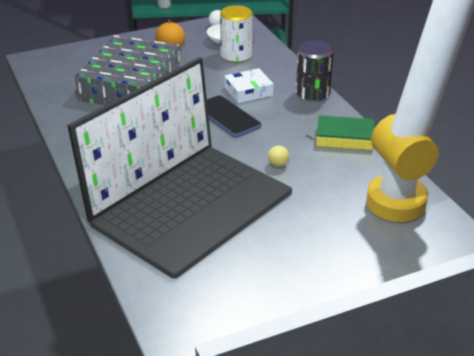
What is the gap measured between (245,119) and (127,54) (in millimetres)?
317

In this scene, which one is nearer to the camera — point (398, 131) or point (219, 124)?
point (398, 131)

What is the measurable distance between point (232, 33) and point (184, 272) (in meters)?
0.714

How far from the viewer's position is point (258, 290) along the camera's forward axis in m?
1.266

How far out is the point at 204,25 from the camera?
2.026 metres

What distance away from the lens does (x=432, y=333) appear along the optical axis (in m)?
0.944

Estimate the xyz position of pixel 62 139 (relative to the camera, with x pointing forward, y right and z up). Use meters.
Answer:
(1.612, -0.345, 0.077)

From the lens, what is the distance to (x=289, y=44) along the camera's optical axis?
3402 millimetres

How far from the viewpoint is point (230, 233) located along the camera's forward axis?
1359mm

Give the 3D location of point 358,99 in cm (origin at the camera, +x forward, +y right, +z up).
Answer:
(315.1, 46.8, 30.5)

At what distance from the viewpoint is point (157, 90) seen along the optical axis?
1.407m

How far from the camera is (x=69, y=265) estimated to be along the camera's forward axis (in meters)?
2.381

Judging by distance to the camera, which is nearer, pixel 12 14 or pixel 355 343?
pixel 355 343

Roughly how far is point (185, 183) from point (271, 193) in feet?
0.514

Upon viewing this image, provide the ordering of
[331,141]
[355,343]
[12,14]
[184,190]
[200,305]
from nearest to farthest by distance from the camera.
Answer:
[355,343] → [200,305] → [184,190] → [331,141] → [12,14]

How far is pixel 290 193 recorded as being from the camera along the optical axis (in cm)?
146.1

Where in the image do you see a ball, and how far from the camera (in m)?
(278,156), 1.508 m

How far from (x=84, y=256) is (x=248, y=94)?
0.933 metres

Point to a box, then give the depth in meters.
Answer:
(124,68), 1.721 meters
